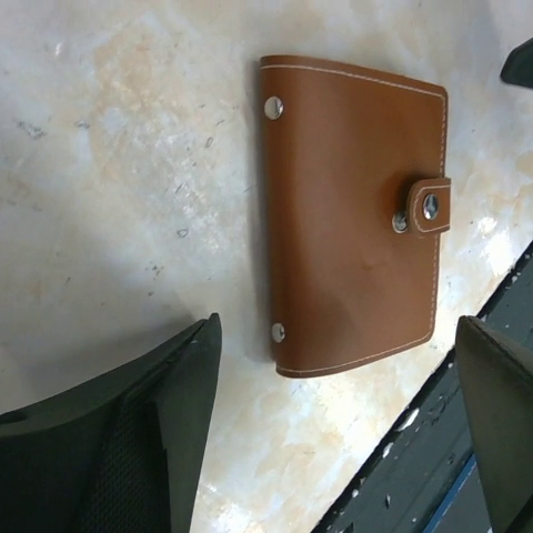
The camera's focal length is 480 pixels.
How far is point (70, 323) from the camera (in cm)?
12.9
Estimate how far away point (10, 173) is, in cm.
11.5
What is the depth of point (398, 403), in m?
0.226
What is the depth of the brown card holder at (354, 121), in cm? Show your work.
True span: about 10.7 cm
Edges: (352, 66), (364, 363)
Apparent span = sqrt((364 - 352)^2 + (363 - 66)^2) = 297 px
Depth = focal length * true span / apparent span = 480 * 10.7 / 297 = 17.3 cm
